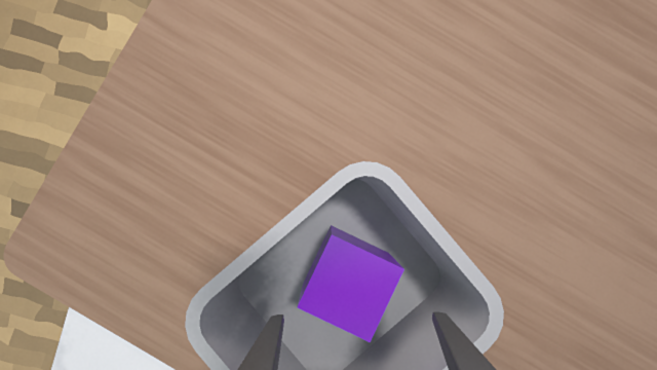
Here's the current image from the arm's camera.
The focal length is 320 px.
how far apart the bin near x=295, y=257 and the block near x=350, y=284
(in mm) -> 54
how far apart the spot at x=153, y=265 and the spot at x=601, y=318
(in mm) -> 299
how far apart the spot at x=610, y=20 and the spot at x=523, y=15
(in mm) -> 59
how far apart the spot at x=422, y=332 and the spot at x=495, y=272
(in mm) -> 71
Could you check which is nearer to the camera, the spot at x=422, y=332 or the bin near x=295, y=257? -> spot at x=422, y=332
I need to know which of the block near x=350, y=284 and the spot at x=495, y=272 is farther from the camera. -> spot at x=495, y=272
